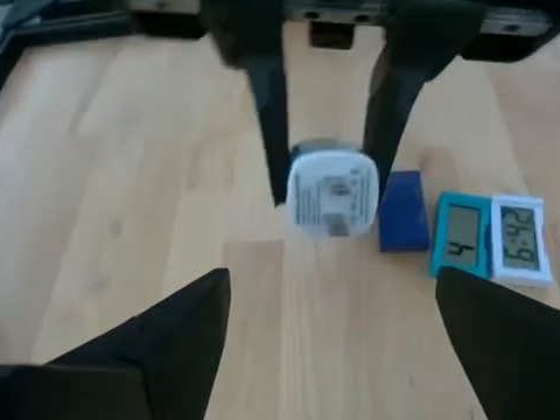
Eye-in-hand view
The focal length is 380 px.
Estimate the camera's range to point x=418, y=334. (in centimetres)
around 24.2 cm
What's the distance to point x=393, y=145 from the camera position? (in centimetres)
around 13.8 cm
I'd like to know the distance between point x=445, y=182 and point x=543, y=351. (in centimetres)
around 24.8 cm
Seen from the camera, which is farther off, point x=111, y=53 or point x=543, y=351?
point x=111, y=53
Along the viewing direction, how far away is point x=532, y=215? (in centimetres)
around 25.0 cm
